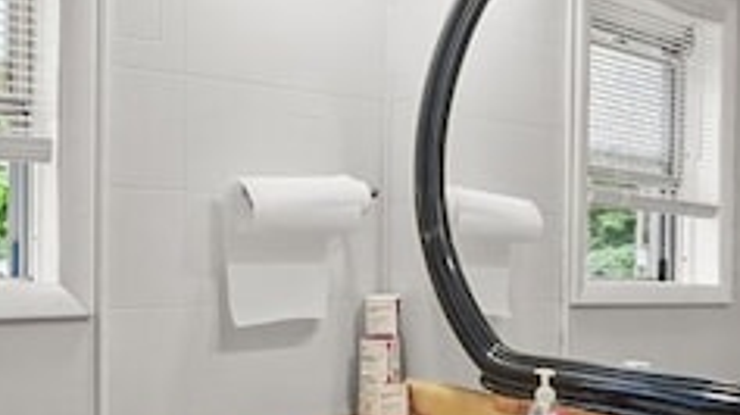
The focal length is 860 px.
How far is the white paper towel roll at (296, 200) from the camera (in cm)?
184.3
